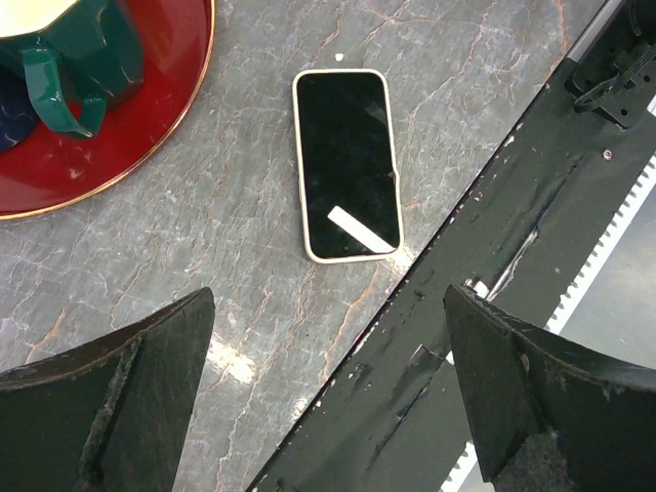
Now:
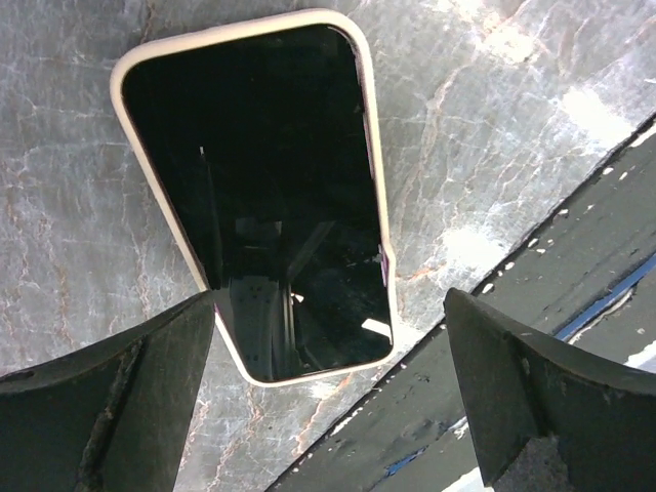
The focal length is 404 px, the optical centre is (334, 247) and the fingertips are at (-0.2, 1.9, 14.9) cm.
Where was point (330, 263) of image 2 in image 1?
[366, 173]
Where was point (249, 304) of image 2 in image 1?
[322, 190]
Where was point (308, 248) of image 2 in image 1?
[356, 162]
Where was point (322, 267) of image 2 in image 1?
[362, 174]
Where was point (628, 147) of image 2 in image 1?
[503, 146]
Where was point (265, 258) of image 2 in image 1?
[336, 164]
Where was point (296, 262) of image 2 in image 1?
[349, 170]
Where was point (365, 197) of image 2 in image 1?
[384, 140]
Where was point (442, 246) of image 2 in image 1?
[423, 187]
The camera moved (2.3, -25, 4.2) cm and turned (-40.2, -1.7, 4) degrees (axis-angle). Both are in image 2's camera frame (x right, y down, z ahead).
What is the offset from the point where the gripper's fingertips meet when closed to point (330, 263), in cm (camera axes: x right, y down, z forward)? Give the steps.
Match in image 1: (366, 173)
Lens distortion: small
With the camera's turn undone = (366, 173) rotated by (40.2, 1.7, -4) degrees = (378, -250)
Disparity in y = -250 - 263 = -513 px
Pixels from centre = -250 - 247 = -497 px
Depth = (focal length * move down - pixels from centre * move ahead) / disparity = (404 * (-25) - (-497) * 4.2) / (-513) = (-10100 - (-2087.4)) / (-513) = -8012.6 / (-513) = 15.6 cm
Right of the camera = (x - centre x) * depth / focal length = (330 - 334) * 15.6 / 404 = -0.2 cm
Down from the camera = (y - centre y) * depth / focal length = (263 - 247) * 15.6 / 404 = 0.6 cm
From the fingertips = (right, down, depth) - fingertips = (-0.2, 0.6, 15.6) - (-0.2, 1.9, 14.9) = (0.0, -1.3, 0.7) cm
Would closing now pinch that exact spot? maybe
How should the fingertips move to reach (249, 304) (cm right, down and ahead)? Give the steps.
Match in image 1: (322, 190)
Lens distortion: small
With the camera's turn undone = (322, 190) rotated by (40.2, 1.7, -4) degrees = (312, -203)
Disparity in y = -203 - 304 = -507 px
Pixels from centre = -203 - 247 = -450 px
Depth = (focal length * move down - pixels from centre * move ahead) / disparity = (404 * (-25) - (-450) * 4.2) / (-507) = (-10100 - (-1890)) / (-507) = -8210 / (-507) = 16.2 cm
Right of the camera = (x - centre x) * depth / focal length = (249 - 334) * 16.2 / 404 = -3.4 cm
Down from the camera = (y - centre y) * depth / focal length = (304 - 247) * 16.2 / 404 = 2.3 cm
From the fingertips = (right, down, depth) - fingertips = (-3.4, 2.3, 16.2) - (-0.2, 1.9, 14.9) = (-3.2, 0.4, 1.3) cm
Would closing now pinch that exact spot? maybe
